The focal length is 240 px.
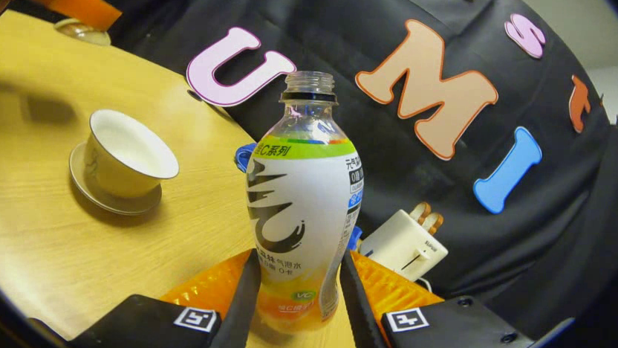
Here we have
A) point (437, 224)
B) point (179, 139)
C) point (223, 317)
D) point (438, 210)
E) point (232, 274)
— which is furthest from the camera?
point (438, 210)

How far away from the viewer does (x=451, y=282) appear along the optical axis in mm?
637

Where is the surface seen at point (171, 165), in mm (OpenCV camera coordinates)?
(-131, -6, 201)

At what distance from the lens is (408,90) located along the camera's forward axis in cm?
62.3

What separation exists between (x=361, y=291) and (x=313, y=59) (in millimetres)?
687

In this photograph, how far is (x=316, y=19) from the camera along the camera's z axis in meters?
0.586

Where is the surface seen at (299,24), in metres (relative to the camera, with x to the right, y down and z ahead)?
(-0.026, -0.514, 0.596)

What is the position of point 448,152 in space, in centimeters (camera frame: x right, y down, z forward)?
(42.0, -6.1, 63.2)

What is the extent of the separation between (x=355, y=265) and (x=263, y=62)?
69.7 centimetres

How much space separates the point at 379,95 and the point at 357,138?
16.0cm

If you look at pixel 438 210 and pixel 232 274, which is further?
pixel 438 210

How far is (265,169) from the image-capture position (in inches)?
4.18

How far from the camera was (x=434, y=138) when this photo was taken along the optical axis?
2.084ft

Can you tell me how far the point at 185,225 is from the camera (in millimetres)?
235

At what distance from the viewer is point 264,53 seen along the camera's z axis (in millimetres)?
635

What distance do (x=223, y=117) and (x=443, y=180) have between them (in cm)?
71.1

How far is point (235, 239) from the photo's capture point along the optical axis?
27.8cm

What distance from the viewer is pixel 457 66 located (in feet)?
1.909

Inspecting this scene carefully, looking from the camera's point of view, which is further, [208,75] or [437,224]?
[208,75]

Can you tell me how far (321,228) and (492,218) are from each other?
76.7 cm

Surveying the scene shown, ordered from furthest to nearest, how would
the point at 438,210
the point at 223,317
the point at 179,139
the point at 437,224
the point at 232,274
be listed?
the point at 438,210 → the point at 437,224 → the point at 179,139 → the point at 232,274 → the point at 223,317

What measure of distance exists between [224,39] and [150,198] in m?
0.674

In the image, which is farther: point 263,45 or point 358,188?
point 263,45
